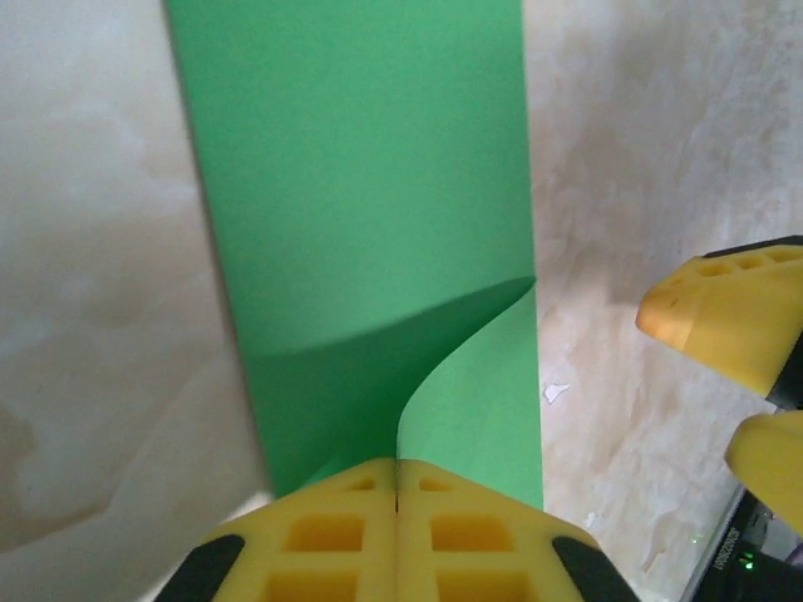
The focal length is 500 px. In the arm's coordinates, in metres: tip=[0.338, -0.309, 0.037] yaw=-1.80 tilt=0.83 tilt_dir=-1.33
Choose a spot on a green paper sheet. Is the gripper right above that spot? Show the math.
Green paper sheet: pixel (360, 124)
Where the gripper would land: (334, 453)
Offset right in the picture ≈ 0.006 m
Offset up in the picture ≈ 0.070 m
Picture right, in the arm's axes = (cos(yaw), sin(yaw)) = (cos(-1.80), sin(-1.80)) = (-0.227, -0.974)
Picture up, in the arm's axes = (-sin(yaw), cos(yaw)) = (0.974, -0.227)
Move = offset right × picture right + offset up × picture up = 0.006 × (-0.227, -0.974) + 0.070 × (0.974, -0.227) = (0.067, -0.022) m
Target = tip + move = (0.338, -0.309) + (0.067, -0.022) = (0.405, -0.331) m
Length of the move = √(0.067² + (-0.022)²) = 0.071 m
Lined up (within 0.02 m)? 0.071 ≥ 0.02, so no
